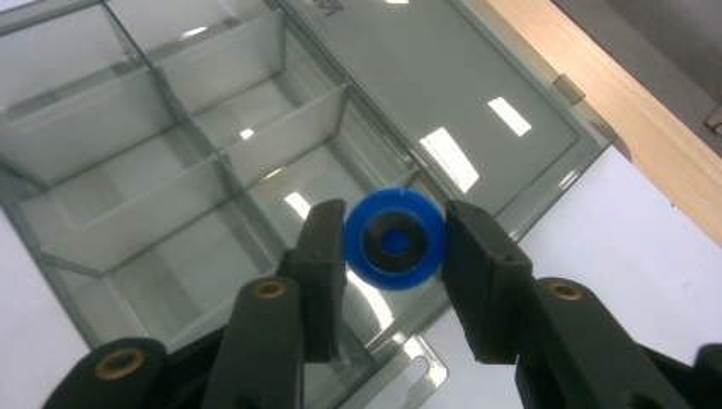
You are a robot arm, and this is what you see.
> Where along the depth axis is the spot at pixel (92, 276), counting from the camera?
Approx. 6.0 in.
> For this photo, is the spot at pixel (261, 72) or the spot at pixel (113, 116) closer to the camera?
The spot at pixel (113, 116).
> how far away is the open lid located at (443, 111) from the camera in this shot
Approx. 8.5 in.
